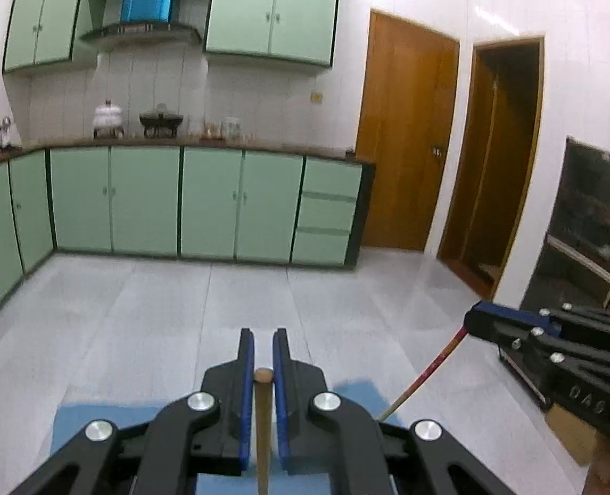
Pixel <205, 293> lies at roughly 1.8 m from the camera.
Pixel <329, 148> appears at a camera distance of 2.5 m.
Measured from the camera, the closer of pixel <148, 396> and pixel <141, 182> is pixel <148, 396>.
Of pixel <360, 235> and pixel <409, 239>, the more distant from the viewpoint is pixel <409, 239>.
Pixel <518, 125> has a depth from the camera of 2.5 m.
